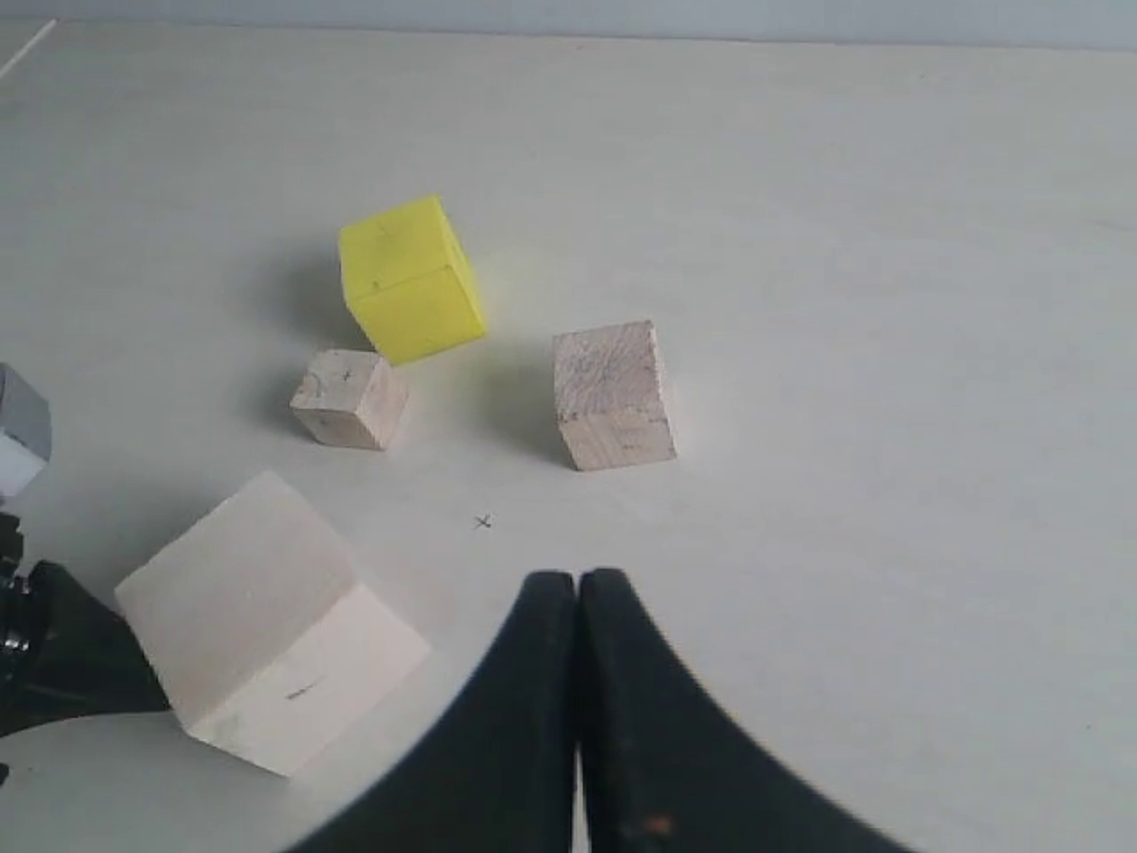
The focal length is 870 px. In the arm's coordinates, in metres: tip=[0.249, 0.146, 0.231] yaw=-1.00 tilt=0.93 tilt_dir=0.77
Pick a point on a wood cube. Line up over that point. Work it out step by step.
Wood cube: pixel (270, 640)
Going straight down, the gripper lands at: (730, 825)
Gap right in the picture ~ -0.161 m
Gap up in the picture ~ 0.059 m
Picture right, in the arm's axes = (cos(yaw), sin(yaw)) = (cos(-1.00), sin(-1.00)) = (0.540, -0.841)
Picture up, in the arm's axes = (-sin(yaw), cos(yaw)) = (0.841, 0.540)
Move = gap right * picture right + gap up * picture up = -0.161 * (0.540, -0.841) + 0.059 * (0.841, 0.540) = (-0.037, 0.167) m
Goal = tip + move = (0.249, 0.146) + (-0.037, 0.167) = (0.212, 0.313) m
Distance to move = sqrt((-0.037)**2 + 0.167**2) = 0.171 m
Lined up already (within 0.02 m)? 0.171 >= 0.02, so no
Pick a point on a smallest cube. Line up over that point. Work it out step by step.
Smallest cube: pixel (349, 400)
Going straight down, the gripper lands at: (730, 825)
Gap right in the picture ~ -0.174 m
Gap up in the picture ~ 0.197 m
Picture right, in the arm's axes = (cos(yaw), sin(yaw)) = (cos(-1.00), sin(-1.00)) = (0.540, -0.841)
Picture up, in the arm's axes = (-sin(yaw), cos(yaw)) = (0.841, 0.540)
Move = gap right * picture right + gap up * picture up = -0.174 * (0.540, -0.841) + 0.197 * (0.841, 0.540) = (0.072, 0.253) m
Goal = tip + move = (0.249, 0.146) + (0.072, 0.253) = (0.321, 0.399) m
Distance to move = sqrt(0.072**2 + 0.253**2) = 0.263 m
Lined up already (within 0.02 m)? 0.263 >= 0.02, so no
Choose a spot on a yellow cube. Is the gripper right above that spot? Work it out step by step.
Yellow cube: pixel (409, 276)
Going straight down, the gripper lands at: (730, 825)
Gap right in the picture ~ -0.138 m
Gap up in the picture ~ 0.256 m
Picture right, in the arm's axes = (cos(yaw), sin(yaw)) = (cos(-1.00), sin(-1.00)) = (0.540, -0.841)
Picture up, in the arm's axes = (-sin(yaw), cos(yaw)) = (0.841, 0.540)
Move = gap right * picture right + gap up * picture up = -0.138 * (0.540, -0.841) + 0.256 * (0.841, 0.540) = (0.141, 0.254) m
Goal = tip + move = (0.249, 0.146) + (0.141, 0.254) = (0.390, 0.400) m
Distance to move = sqrt(0.141**2 + 0.254**2) = 0.291 m
Lined up (within 0.02 m)? 0.291 >= 0.02, so no
